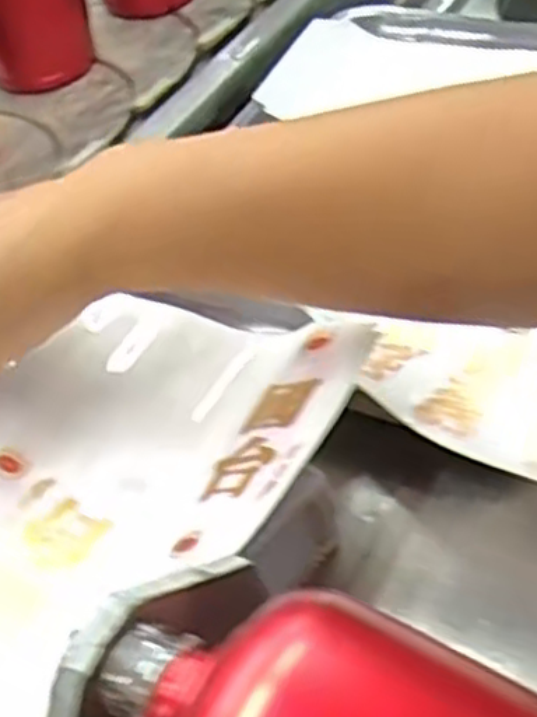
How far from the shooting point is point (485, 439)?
0.371 m

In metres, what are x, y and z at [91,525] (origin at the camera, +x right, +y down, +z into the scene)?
(-0.068, 0.064, 0.358)

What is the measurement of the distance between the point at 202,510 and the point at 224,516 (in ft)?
0.061

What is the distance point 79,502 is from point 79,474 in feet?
0.053

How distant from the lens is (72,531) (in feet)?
1.172

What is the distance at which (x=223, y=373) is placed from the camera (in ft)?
1.328

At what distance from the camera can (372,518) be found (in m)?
0.397

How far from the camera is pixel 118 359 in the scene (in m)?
0.427

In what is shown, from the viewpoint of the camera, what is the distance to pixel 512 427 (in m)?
0.364

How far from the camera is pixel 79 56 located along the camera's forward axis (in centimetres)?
65.5

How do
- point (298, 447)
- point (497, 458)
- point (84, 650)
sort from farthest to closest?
point (497, 458) → point (298, 447) → point (84, 650)

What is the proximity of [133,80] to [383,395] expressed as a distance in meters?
0.354

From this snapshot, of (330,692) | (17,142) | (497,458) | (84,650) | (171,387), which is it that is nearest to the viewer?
(330,692)

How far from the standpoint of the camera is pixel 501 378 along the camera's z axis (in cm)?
38.5

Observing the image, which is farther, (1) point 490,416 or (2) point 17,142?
(2) point 17,142

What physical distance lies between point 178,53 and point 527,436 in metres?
0.425

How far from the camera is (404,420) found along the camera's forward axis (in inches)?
15.25

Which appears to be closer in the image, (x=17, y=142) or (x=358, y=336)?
(x=358, y=336)

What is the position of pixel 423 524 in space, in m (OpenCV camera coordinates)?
(0.067, 0.072, 0.394)

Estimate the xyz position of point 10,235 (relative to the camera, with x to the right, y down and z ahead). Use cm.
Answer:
(-9.3, -4.4, 33.7)

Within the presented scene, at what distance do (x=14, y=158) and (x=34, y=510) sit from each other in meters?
0.305

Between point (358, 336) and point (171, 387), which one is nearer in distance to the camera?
point (358, 336)

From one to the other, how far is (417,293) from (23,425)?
18.9 centimetres
